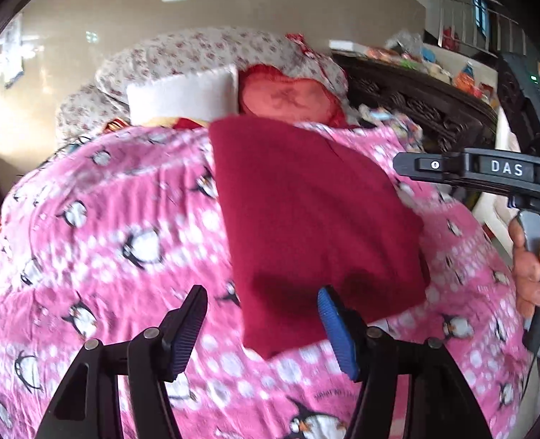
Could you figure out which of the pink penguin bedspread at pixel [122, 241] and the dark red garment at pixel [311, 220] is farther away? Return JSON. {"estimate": "pink penguin bedspread"}
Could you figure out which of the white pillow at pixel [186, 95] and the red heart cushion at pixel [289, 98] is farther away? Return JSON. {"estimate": "red heart cushion"}
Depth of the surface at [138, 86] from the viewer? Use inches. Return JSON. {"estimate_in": 23.0}
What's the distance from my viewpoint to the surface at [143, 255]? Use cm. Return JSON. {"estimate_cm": 20.5}
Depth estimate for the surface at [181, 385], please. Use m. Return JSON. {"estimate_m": 0.130}
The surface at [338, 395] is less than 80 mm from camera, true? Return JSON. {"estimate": false}
